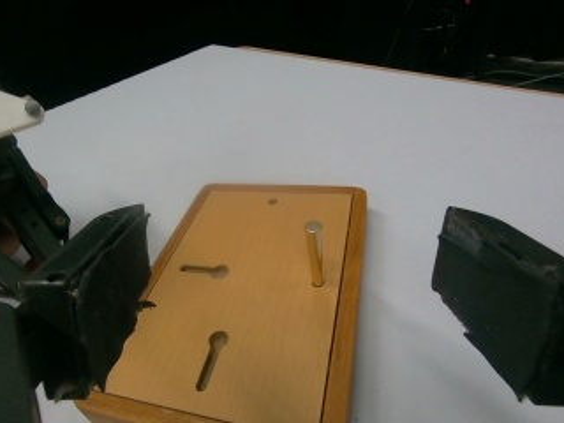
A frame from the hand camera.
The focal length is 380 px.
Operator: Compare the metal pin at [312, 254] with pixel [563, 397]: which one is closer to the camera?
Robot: That would be pixel [563, 397].
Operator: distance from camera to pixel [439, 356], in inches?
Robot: Looks like 7 in.
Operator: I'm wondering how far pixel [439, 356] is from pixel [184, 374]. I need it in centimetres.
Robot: Best guess: 12 cm.
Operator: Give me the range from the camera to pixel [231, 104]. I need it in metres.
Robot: Estimated at 0.46 m.
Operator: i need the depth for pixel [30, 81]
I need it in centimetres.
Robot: Somewhere near 74 cm.
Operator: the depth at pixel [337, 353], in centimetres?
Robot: Roughly 17 cm from the viewpoint.
